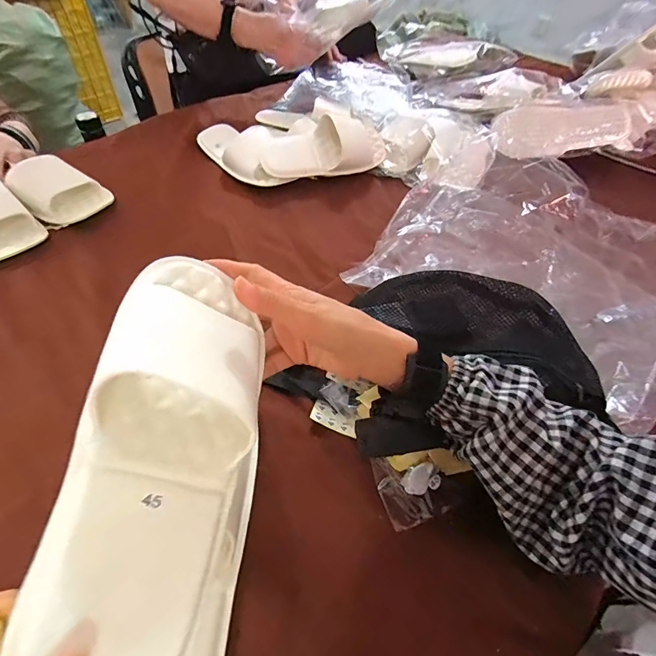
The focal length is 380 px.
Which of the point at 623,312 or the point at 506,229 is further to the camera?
the point at 506,229

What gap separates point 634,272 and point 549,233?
11.3 cm

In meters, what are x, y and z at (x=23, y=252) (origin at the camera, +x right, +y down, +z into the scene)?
(-0.416, -0.104, 0.524)

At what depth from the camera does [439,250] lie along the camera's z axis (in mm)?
545

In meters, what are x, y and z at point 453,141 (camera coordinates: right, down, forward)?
(0.219, -0.325, 0.669)

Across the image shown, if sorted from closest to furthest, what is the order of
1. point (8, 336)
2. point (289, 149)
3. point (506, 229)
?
1. point (8, 336)
2. point (506, 229)
3. point (289, 149)

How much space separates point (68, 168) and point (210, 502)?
23.81 inches

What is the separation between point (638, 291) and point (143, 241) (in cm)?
68.6

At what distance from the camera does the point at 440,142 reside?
682 millimetres

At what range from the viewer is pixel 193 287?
306 millimetres

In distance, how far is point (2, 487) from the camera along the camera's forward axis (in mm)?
353

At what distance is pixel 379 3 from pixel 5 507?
996mm

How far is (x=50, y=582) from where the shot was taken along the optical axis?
0.613 ft

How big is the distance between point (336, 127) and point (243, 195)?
19.3cm

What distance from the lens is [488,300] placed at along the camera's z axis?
0.43 meters

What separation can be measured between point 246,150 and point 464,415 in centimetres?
55.3

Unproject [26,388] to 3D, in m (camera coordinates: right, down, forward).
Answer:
(-0.328, 0.065, 0.418)

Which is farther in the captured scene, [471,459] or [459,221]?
[459,221]

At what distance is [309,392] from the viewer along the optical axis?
40.5cm

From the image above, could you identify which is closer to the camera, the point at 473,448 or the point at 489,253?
the point at 473,448

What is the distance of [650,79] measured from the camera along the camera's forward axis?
2.335 ft

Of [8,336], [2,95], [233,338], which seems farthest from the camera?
[2,95]

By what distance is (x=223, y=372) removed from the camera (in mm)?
245
